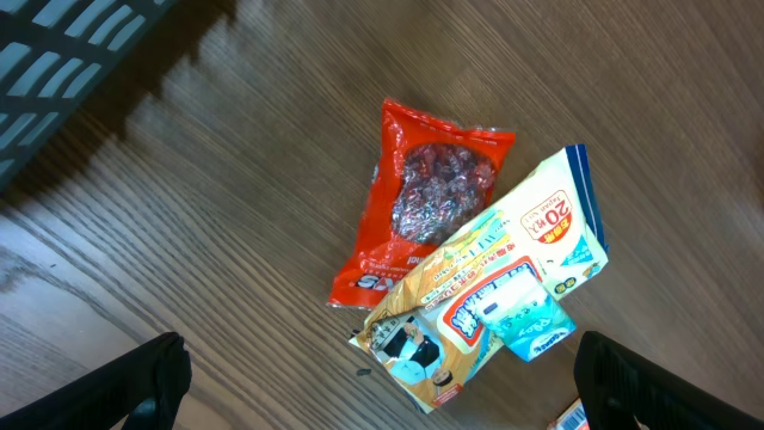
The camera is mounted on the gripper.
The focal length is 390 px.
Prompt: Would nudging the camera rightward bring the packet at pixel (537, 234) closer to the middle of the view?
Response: yes

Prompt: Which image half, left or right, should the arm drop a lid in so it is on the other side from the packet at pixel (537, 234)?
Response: left

